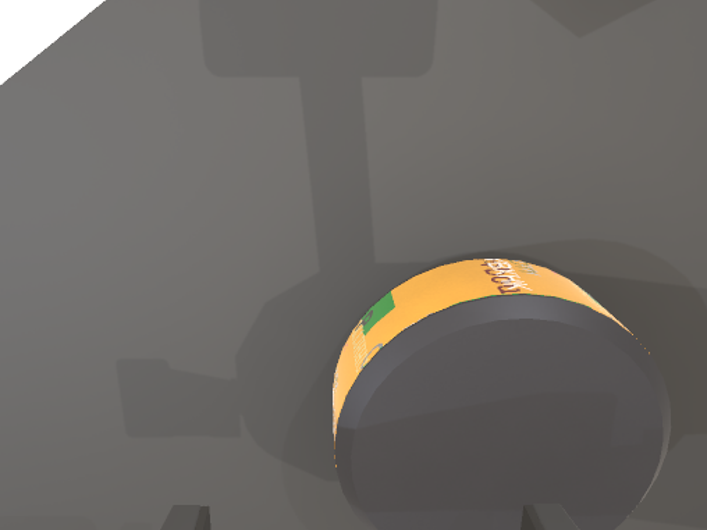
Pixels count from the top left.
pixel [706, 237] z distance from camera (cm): 16.9
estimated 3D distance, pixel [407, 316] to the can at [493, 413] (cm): 3.1
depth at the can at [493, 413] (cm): 14.4
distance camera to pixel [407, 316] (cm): 14.5
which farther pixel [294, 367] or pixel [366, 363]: pixel [294, 367]
